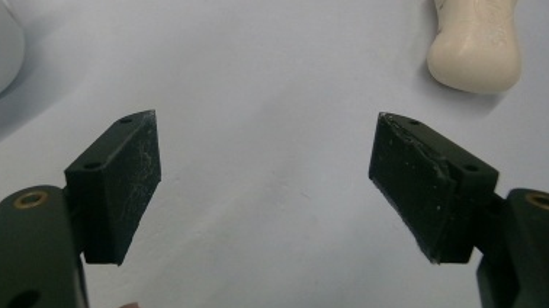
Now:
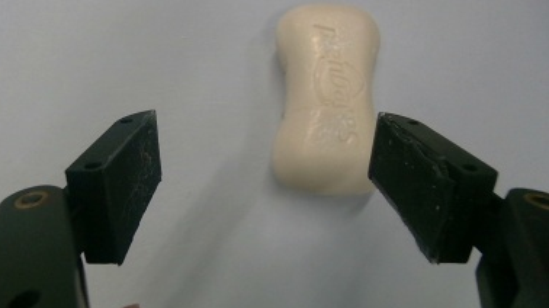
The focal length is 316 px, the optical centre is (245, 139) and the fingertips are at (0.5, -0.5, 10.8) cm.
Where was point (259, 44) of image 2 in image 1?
out of view
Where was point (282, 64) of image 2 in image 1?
[438, 2]
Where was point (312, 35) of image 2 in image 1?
out of view
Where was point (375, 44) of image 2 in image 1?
out of view
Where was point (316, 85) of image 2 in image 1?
[475, 7]
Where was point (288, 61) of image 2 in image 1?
out of view
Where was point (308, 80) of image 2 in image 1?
[469, 4]
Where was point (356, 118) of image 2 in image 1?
[505, 32]
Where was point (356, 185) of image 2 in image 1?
[504, 81]
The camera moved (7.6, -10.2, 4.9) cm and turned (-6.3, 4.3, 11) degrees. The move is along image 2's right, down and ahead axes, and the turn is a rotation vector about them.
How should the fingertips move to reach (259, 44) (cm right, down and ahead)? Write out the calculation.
In image 1: out of view, so can't triangulate
Depth by eye ≈ 17.4 cm
Right of the camera = (x - centre x) · depth / focal length = (259 - 245) · 17.4 / 316 = 0.8 cm
Down from the camera = (y - centre y) · depth / focal length = (44 - 139) · 17.4 / 316 = -5.2 cm
Offset = (right, down, depth) - fingertips = (0.8, -5.2, 17.4) - (0.5, -0.5, 10.8) = (0.3, -4.7, 6.6) cm
If I closed now, would that point be between the fingertips? no
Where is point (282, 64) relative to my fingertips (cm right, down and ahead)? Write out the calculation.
In image 1: (438, 2)
Lens distortion: small
Corrected for the turn = (438, 2) rotated by (6.3, -4.3, -11) degrees = (384, -69)
Shift in y = -69 - 64 = -133 px
Pixels from centre = -69 - 139 = -208 px
Depth = (focal length · move down - pixels from centre · move ahead) / shift = (316 · (-10.2) - (-208) · 4.9) / (-133) = (-3223.2 - (-1019.2)) / (-133) = -2204 / (-133) = 16.6 cm
Right of the camera = (x - centre x) · depth / focal length = (282 - 245) · 16.6 / 316 = 1.9 cm
Down from the camera = (y - centre y) · depth / focal length = (64 - 139) · 16.6 / 316 = -3.9 cm
Offset = (right, down, depth) - fingertips = (1.9, -3.9, 16.6) - (0.5, -0.5, 10.8) = (1.4, -3.4, 5.8) cm
If I closed now, would that point be between the fingertips? no
